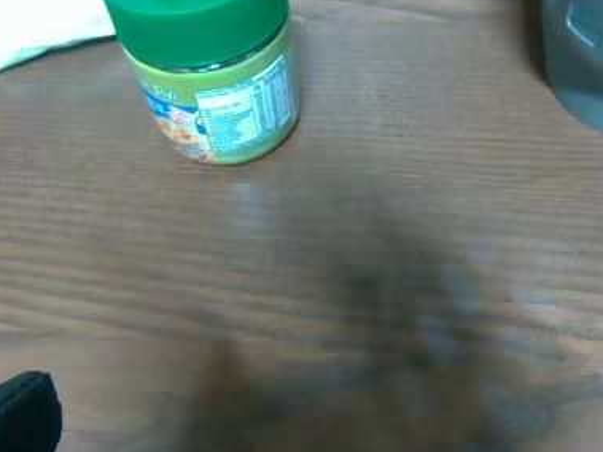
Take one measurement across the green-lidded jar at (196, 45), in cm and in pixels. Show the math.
True size ~ 6.2 cm
Edges: (128, 54), (290, 35)
Apparent size = sqrt((290 - 128)**2 + (54 - 35)**2) = 163 px
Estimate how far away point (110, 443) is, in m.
0.178
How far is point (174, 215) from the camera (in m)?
0.224
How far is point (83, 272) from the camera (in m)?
0.213
